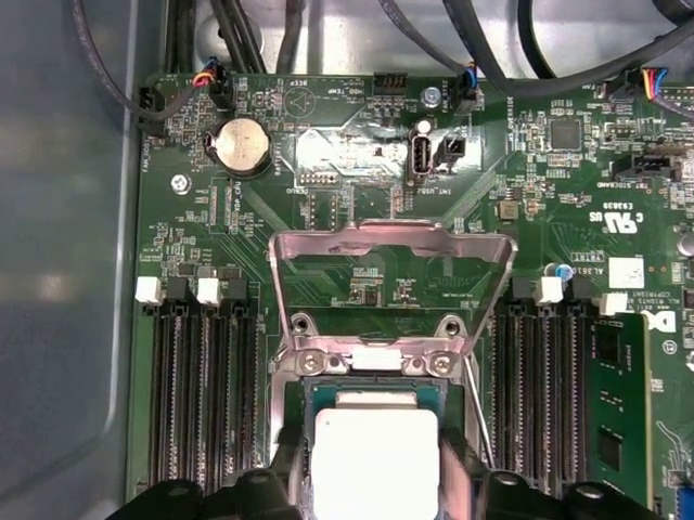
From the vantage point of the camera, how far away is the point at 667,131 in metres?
0.16

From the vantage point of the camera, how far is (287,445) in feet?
0.44

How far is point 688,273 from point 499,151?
8.5 centimetres

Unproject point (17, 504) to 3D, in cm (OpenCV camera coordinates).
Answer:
(-8.3, 6.1, 10.8)

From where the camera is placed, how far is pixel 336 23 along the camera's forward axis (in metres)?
0.18

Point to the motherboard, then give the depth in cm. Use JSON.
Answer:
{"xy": [359, 163], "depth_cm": 16.3}

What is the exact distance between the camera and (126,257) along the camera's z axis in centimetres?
15.6

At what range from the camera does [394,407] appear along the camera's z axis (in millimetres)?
149

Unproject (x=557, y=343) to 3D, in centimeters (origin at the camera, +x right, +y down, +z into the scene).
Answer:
(7.7, 2.9, 15.4)

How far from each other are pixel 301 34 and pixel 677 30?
14.0 centimetres

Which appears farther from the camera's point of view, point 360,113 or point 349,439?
point 360,113

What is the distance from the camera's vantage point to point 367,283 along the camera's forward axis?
6.30 inches

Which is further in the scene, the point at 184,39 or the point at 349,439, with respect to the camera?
the point at 184,39

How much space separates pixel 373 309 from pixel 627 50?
0.505 feet

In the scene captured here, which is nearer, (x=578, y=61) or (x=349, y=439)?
(x=349, y=439)

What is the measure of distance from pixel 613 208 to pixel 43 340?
0.639 feet

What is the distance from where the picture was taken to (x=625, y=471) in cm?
13.3

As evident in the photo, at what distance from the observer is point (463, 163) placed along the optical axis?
0.16 m
